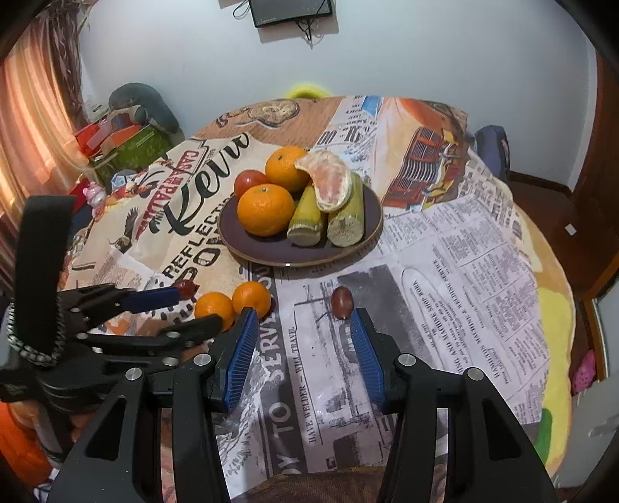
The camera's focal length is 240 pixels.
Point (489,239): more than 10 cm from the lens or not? Yes.
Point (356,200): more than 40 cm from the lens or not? No.
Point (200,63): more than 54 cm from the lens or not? Yes.
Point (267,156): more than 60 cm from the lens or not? No.
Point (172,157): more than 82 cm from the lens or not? No.
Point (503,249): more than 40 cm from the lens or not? No.
